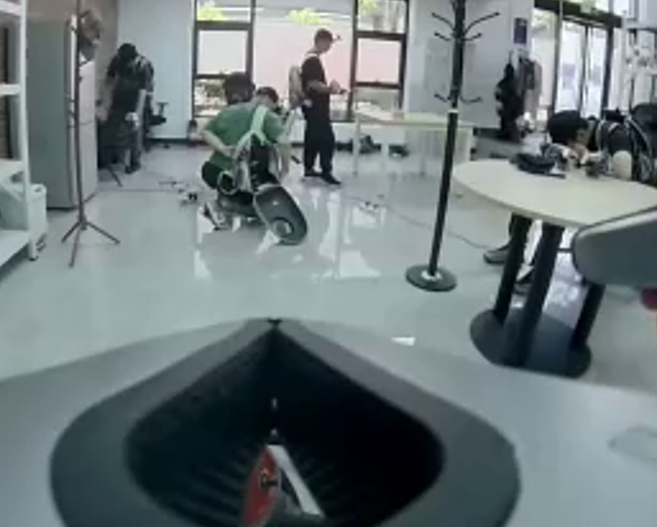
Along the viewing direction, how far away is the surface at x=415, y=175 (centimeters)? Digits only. 458.1
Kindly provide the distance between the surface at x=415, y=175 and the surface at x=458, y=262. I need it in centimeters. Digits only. 234.3
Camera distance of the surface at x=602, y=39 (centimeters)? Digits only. 510.8
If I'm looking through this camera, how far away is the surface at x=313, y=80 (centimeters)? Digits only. 345.1
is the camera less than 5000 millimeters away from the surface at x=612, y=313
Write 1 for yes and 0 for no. 1
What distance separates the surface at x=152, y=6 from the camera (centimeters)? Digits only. 400.5
